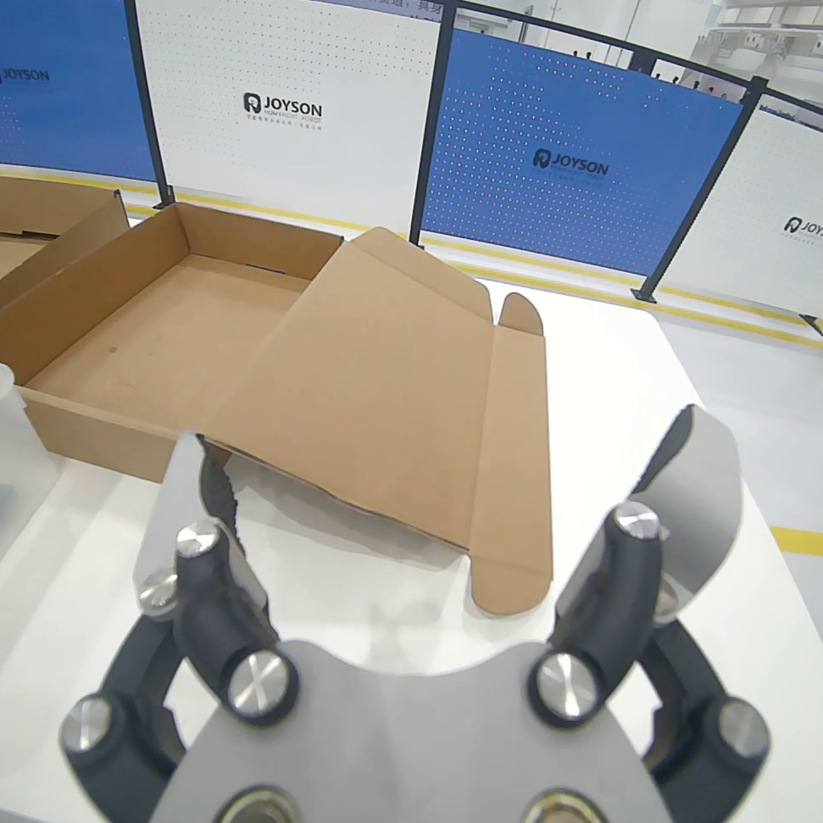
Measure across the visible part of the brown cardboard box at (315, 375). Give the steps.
Physical size ≈ 48.5 cm
Edges: (50, 278), (548, 461)
Size in the image = √((548 - 50)² + (461 - 278)²) = 531 px
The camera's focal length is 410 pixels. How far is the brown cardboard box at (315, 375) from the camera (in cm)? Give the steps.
Distance from the camera = focal length × physical size / size in the image = 410 × 48.5 / 531 = 37.4 cm
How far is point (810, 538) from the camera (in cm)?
135.5
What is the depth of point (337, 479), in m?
0.271
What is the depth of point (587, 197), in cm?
216.4
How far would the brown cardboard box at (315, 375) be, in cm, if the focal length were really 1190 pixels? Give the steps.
Distance from the camera = focal length × physical size / size in the image = 1190 × 48.5 / 531 = 108.7 cm
